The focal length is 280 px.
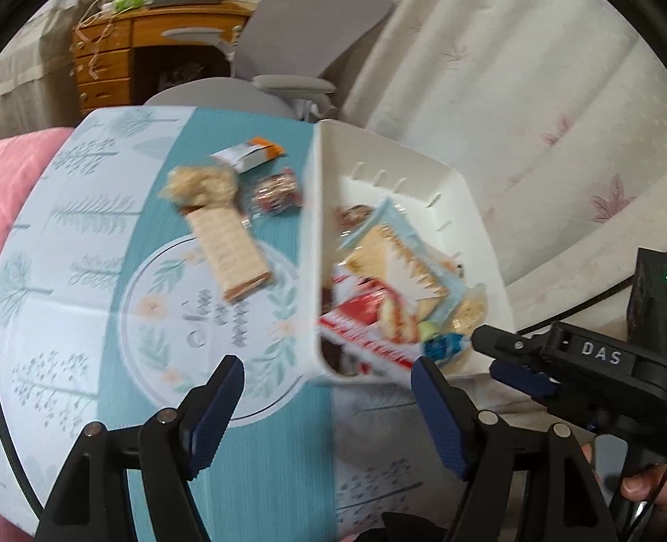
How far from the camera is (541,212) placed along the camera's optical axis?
0.832 ft

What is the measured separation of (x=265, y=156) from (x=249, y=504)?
40.5 centimetres

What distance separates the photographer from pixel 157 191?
293mm

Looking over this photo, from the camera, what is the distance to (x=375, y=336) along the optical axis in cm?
19.3

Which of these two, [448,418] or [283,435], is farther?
[283,435]

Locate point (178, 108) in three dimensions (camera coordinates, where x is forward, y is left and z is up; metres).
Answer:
(0.378, 0.266, 0.290)

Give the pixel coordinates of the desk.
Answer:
[76,298]

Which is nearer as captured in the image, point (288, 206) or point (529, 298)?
point (529, 298)

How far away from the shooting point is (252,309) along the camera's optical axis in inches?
10.68

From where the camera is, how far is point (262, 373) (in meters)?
0.244

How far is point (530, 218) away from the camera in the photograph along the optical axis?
0.889 feet

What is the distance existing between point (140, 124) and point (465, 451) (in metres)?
0.534

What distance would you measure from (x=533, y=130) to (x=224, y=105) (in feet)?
2.628

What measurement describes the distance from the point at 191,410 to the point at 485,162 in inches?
17.43

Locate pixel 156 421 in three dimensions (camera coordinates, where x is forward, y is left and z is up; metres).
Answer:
(0.064, 0.054, -0.045)

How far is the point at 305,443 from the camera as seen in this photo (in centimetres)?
22.3

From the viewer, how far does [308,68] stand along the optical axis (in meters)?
0.634

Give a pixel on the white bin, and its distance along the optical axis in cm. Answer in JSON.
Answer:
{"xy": [417, 171], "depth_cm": 40.9}

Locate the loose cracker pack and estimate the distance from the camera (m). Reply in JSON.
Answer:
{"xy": [228, 248], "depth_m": 0.279}

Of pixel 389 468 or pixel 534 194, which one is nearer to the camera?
pixel 389 468
